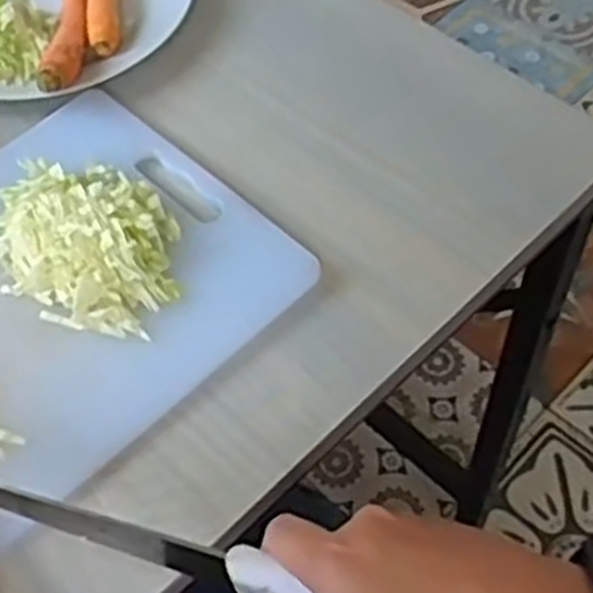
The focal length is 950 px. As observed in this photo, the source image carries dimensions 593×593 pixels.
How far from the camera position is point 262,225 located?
0.571m

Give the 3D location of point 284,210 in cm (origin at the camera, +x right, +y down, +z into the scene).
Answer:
(-0.8, -5.4, 60.2)

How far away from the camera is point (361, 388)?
538mm

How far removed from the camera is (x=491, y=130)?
0.652 metres

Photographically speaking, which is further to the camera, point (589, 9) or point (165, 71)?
point (589, 9)

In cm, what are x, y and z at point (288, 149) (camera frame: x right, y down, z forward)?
(-0.5, -9.8, 63.3)

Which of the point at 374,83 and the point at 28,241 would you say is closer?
the point at 28,241

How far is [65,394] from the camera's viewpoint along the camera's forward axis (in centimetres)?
52.4

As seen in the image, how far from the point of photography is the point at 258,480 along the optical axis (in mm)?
504

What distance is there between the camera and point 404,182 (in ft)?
2.014

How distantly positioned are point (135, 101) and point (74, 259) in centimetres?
17.3

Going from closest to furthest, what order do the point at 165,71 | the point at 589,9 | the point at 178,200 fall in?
the point at 178,200 → the point at 165,71 → the point at 589,9

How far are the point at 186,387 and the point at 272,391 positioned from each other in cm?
4.8

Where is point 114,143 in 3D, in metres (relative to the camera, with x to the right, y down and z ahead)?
(-0.121, -0.102, 0.623)

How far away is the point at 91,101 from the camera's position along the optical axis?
0.639 metres

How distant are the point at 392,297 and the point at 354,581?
0.760 ft

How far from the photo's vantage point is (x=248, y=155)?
2.076 ft

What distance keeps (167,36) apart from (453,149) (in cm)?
22.1

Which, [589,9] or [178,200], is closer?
[178,200]

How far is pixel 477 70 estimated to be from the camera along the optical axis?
25.86 inches

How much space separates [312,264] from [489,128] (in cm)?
17.5

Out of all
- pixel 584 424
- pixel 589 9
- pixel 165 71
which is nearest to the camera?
pixel 165 71

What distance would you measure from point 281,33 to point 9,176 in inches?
9.03
